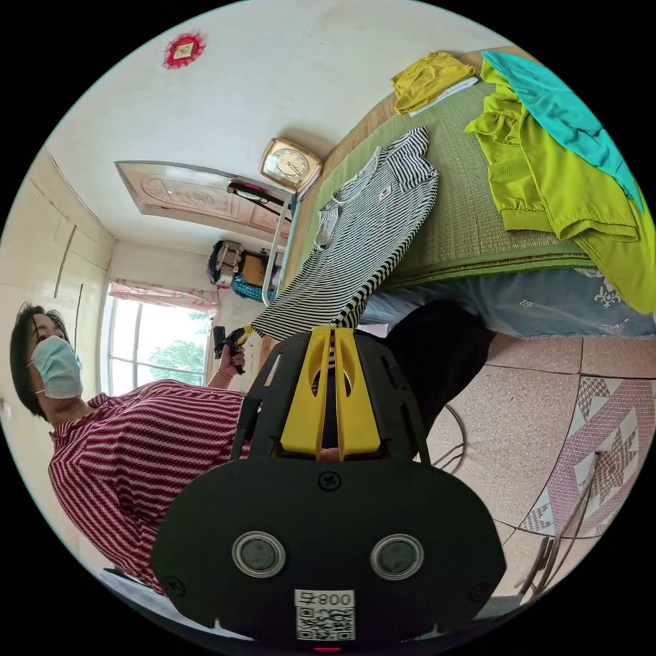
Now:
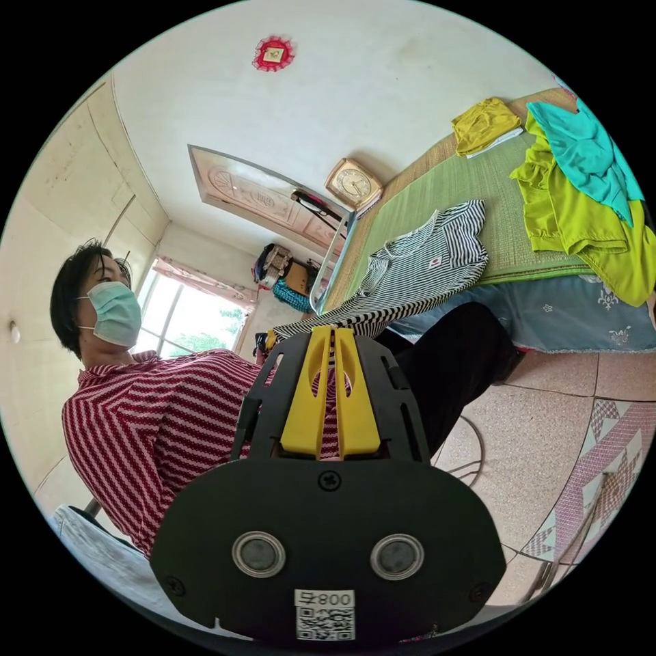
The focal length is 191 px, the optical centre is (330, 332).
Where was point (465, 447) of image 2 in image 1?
[445, 430]
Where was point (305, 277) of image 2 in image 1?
[262, 268]
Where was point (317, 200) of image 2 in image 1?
[255, 188]
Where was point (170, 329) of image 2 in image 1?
[140, 351]
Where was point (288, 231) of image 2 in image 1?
[234, 225]
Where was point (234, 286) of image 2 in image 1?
[192, 292]
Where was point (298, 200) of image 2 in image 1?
[236, 192]
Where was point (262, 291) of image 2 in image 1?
[222, 291]
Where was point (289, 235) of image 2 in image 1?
[236, 228]
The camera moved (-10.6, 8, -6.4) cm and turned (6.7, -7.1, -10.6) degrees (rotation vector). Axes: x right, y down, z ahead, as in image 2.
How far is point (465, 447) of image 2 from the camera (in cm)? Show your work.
Same point in image 1: (445, 430)
Lens distortion: too large to triangulate
Depth by eye ≈ 59.2 cm
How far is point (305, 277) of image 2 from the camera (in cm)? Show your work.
Same point in image 1: (262, 268)
Lens distortion: small
Without the rotation = (262, 268) rotated by (-6.7, 7.1, 10.6) degrees = (299, 285)
Shift in y = 285 − 277 = 8 px, too small to triangulate
Depth by eye ≈ 252.8 cm
